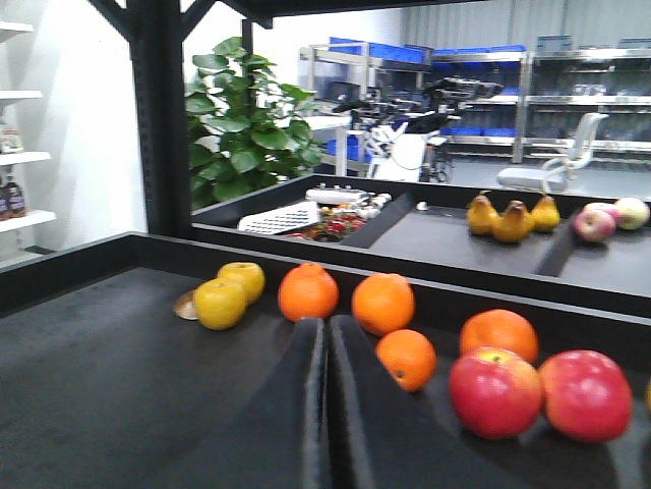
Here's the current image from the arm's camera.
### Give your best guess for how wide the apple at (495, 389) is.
9.1cm

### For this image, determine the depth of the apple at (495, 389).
51.6cm

